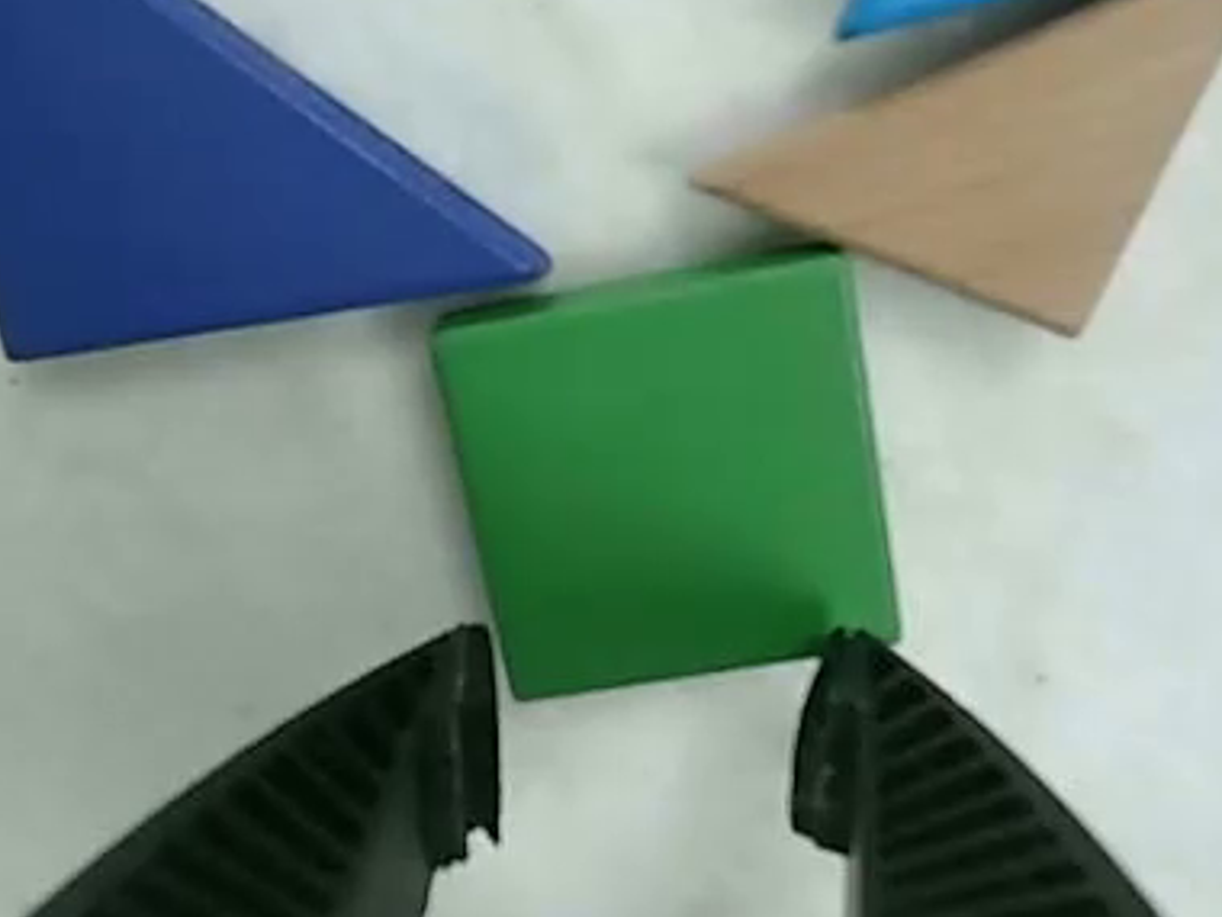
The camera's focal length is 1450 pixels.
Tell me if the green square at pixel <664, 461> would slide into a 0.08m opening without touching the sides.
Yes
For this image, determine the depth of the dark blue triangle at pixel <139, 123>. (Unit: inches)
4.6
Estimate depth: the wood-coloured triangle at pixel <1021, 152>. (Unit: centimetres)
11.3
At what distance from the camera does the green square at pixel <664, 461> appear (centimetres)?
12.2
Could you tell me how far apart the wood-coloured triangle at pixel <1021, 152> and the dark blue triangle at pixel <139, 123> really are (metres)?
0.070
